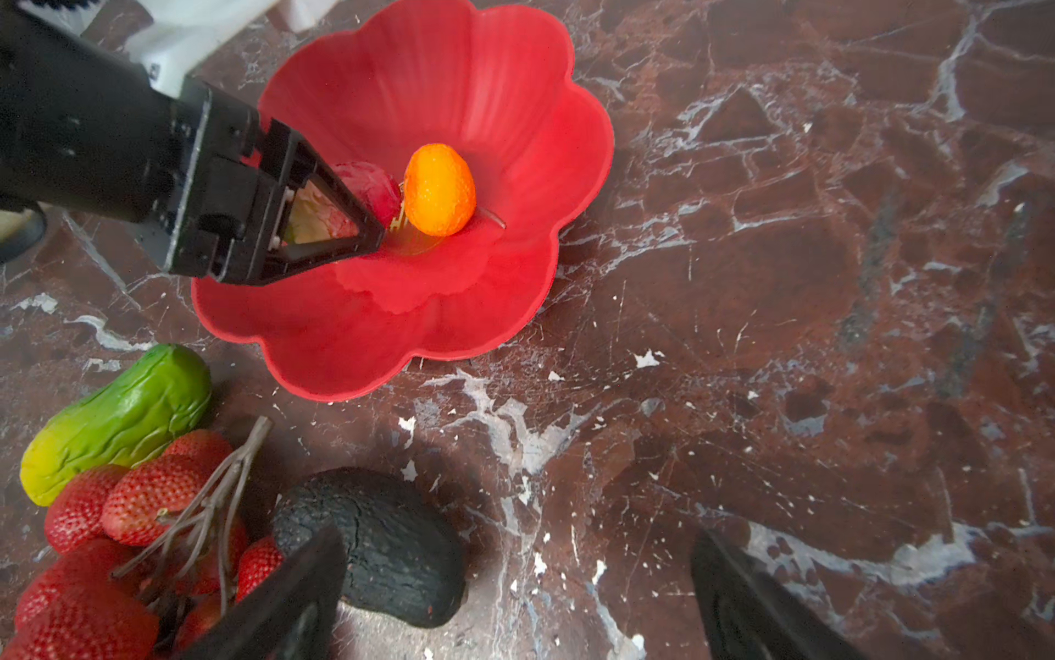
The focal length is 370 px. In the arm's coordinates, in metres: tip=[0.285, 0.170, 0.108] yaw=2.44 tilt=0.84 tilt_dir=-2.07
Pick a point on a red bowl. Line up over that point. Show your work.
Red bowl: pixel (445, 72)
Where the gripper would land: (554, 511)
Gap right in the picture: about -0.061 m
Gap up in the picture: about 0.266 m
Picture right, in the arm's axes = (cos(yaw), sin(yaw)) = (cos(2.44), sin(2.44)) = (-0.764, 0.645)
Picture up, in the arm's axes = (-sin(yaw), cos(yaw)) = (-0.645, -0.764)
Move = gap right * picture right + gap up * picture up = -0.061 * (-0.764, 0.645) + 0.266 * (-0.645, -0.764) = (-0.125, -0.243) m
Goal = tip + move = (0.285, 0.170) + (-0.125, -0.243) = (0.160, -0.073) m
Distance to move = sqrt((-0.125)^2 + (-0.243)^2) = 0.273 m
Lined up to begin with (within 0.02 m)? 0.273 >= 0.02, so no
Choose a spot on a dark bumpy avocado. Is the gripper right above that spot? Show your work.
Dark bumpy avocado: pixel (404, 578)
Where the gripper would land: (554, 511)
Gap right in the picture: about -0.058 m
Gap up in the picture: about -0.021 m
Picture right, in the arm's axes = (cos(yaw), sin(yaw)) = (cos(2.44), sin(2.44)) = (-0.764, 0.645)
Picture up, in the arm's axes = (-sin(yaw), cos(yaw)) = (-0.645, -0.764)
Move = gap right * picture right + gap up * picture up = -0.058 * (-0.764, 0.645) + (-0.021) * (-0.645, -0.764) = (0.058, -0.021) m
Goal = tip + move = (0.285, 0.170) + (0.058, -0.021) = (0.343, 0.149) m
Distance to move = sqrt(0.058^2 + (-0.021)^2) = 0.062 m
Lined up (within 0.02 m)? 0.062 >= 0.02, so no
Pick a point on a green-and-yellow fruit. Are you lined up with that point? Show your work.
Green-and-yellow fruit: pixel (118, 427)
Where the gripper would land: (554, 511)
Gap right in the picture: about -0.238 m
Gap up in the picture: about 0.041 m
Picture right, in the arm's axes = (cos(yaw), sin(yaw)) = (cos(2.44), sin(2.44)) = (-0.764, 0.645)
Picture up, in the arm's axes = (-sin(yaw), cos(yaw)) = (-0.645, -0.764)
Move = gap right * picture right + gap up * picture up = -0.238 * (-0.764, 0.645) + 0.041 * (-0.645, -0.764) = (0.155, -0.185) m
Goal = tip + move = (0.285, 0.170) + (0.155, -0.185) = (0.440, -0.015) m
Distance to move = sqrt(0.155^2 + (-0.185)^2) = 0.241 m
Lined up (within 0.02 m)? 0.241 >= 0.02, so no
